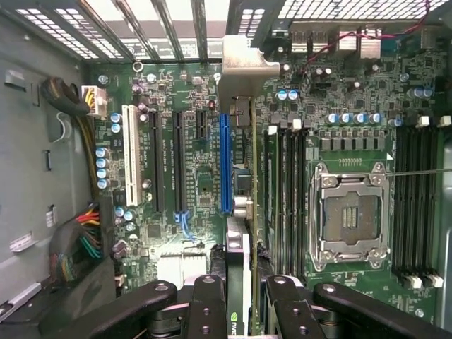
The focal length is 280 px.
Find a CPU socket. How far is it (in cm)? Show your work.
Pixel: (349, 203)
Endpoints: (348, 173), (349, 262)
Apparent size = √((349 - 348)² + (262 - 173)²) = 89 px
Physical size ≈ 8.5 cm
Distance from the camera = focal length · physical size / apparent size = 280 · 8.5 / 89 = 26.7 cm
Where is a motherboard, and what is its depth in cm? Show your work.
Pixel: (344, 123)
Endpoints: (111, 199), (436, 185)
Apparent size = √((436 - 111)² + (199 - 185)²) = 325 px
Physical size ≈ 30.0 cm
Distance from the camera = focal length · physical size / apparent size = 280 · 30.0 / 325 = 25.8 cm
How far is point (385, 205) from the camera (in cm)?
26.0
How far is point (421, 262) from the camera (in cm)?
26.6
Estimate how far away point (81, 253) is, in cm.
20.8
